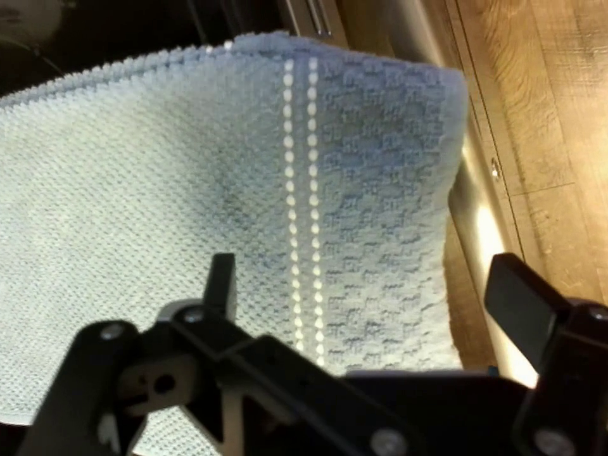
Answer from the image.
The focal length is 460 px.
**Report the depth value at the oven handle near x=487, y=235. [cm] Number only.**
24.0

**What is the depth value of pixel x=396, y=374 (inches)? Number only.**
3.9

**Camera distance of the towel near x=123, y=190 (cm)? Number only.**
21.8

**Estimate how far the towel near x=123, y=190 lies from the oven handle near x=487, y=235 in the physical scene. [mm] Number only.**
181

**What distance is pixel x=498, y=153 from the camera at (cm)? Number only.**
102.6

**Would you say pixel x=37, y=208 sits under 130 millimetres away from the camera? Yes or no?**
No.

